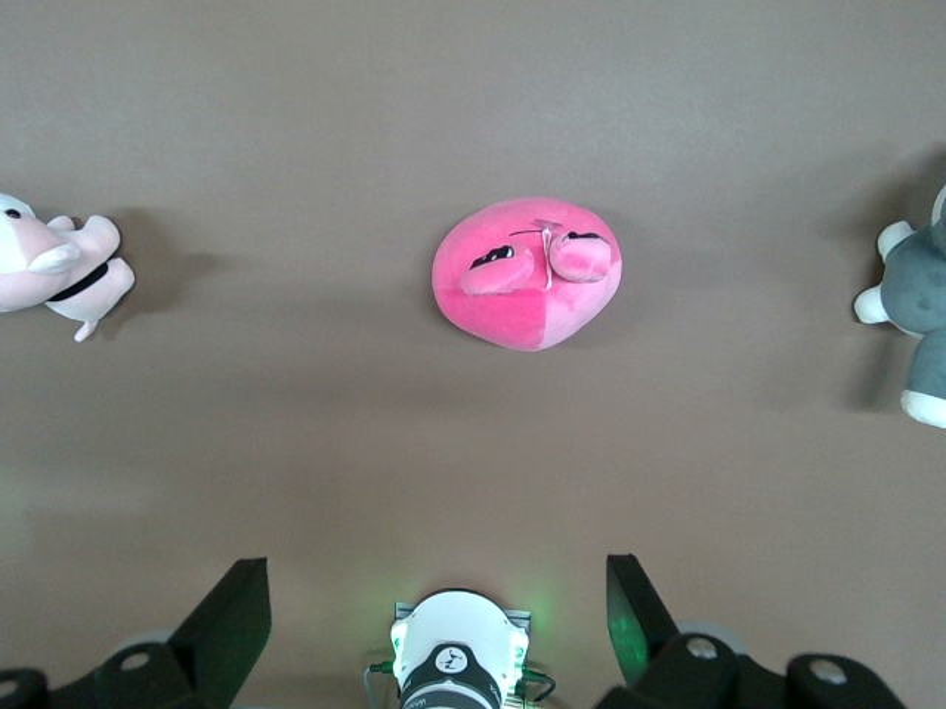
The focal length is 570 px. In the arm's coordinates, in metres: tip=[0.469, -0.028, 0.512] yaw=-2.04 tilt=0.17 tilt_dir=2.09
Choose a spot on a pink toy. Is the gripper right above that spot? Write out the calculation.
Pink toy: at (526, 269)
Going straight down, the gripper lands at: (499, 316)
Error right in the picture ≈ 0.026 m
Error up in the picture ≈ 0.048 m
Picture right, in the arm's axes = (cos(yaw), sin(yaw)) = (cos(-2.04), sin(-2.04)) = (-0.452, -0.892)
Picture up, in the arm's axes = (-sin(yaw), cos(yaw)) = (0.892, -0.452)
Move = error right * picture right + error up * picture up = 0.026 * (-0.452, -0.892) + 0.048 * (0.892, -0.452) = (0.031, -0.045) m
Goal = tip + move = (0.469, -0.028) + (0.031, -0.045) = (0.500, -0.073) m
Distance to move = sqrt(0.031^2 + (-0.045)^2) = 0.055 m
Lined up (within 0.02 m)? 0.055 >= 0.02, so no
